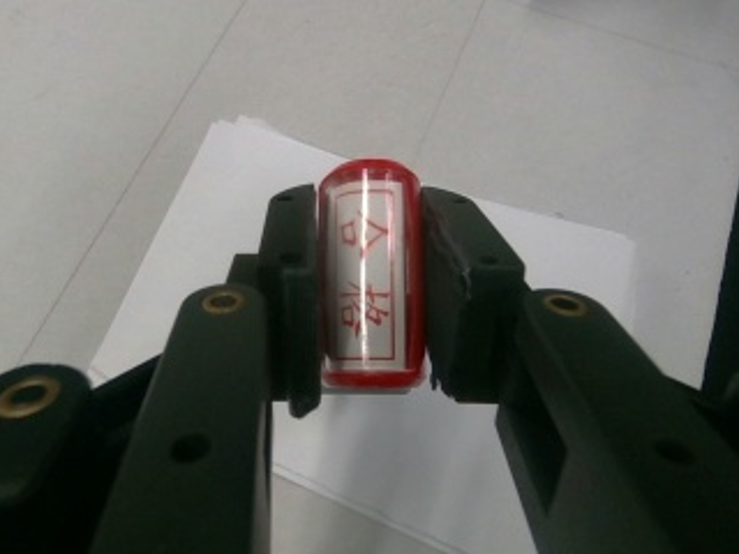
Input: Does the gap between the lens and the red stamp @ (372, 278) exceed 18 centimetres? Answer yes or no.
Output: No.
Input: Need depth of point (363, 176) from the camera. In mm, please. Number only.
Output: 104
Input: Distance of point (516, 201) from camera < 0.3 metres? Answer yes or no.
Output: Yes.
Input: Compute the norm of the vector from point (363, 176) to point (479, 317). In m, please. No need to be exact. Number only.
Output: 0.04
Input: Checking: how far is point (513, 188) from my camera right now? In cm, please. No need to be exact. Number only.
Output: 18
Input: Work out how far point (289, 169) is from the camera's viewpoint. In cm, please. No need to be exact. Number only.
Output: 18
